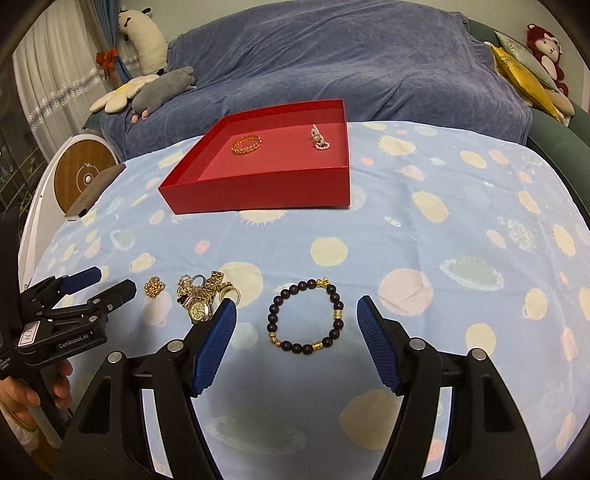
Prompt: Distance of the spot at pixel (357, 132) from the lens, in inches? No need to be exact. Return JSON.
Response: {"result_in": 14}

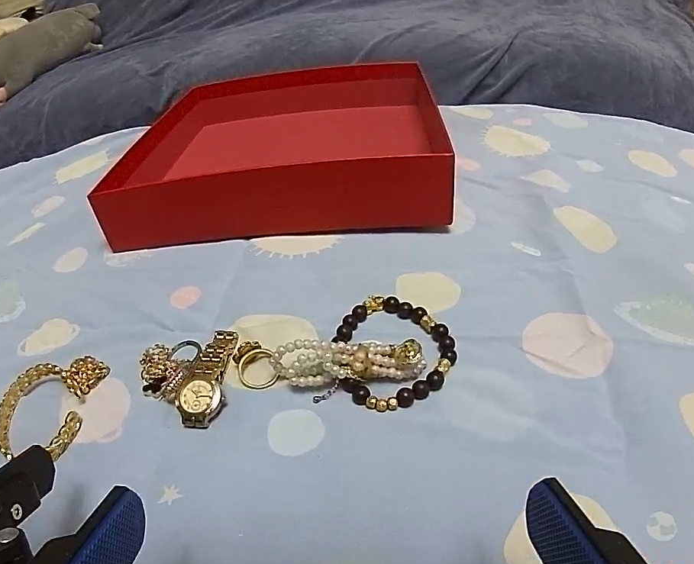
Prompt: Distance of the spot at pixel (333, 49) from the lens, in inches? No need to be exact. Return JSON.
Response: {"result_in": 33}

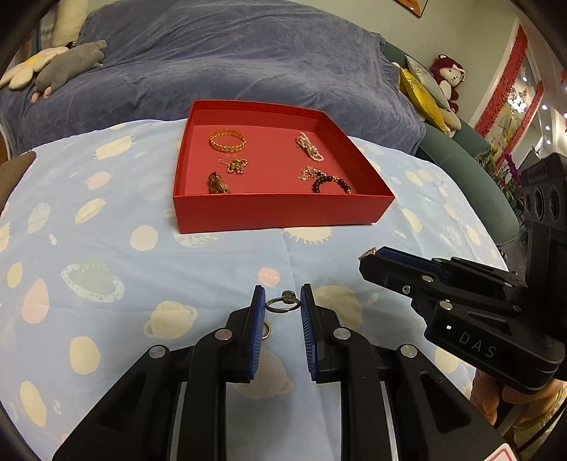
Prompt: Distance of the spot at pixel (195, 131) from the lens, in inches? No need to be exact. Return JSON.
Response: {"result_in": 12}

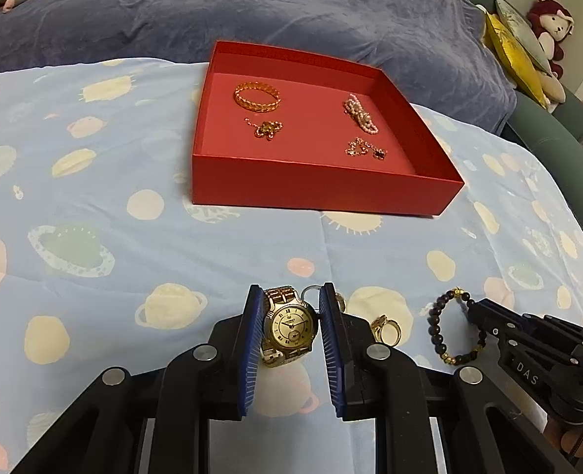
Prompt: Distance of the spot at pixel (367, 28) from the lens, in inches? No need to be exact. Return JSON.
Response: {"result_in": 30}

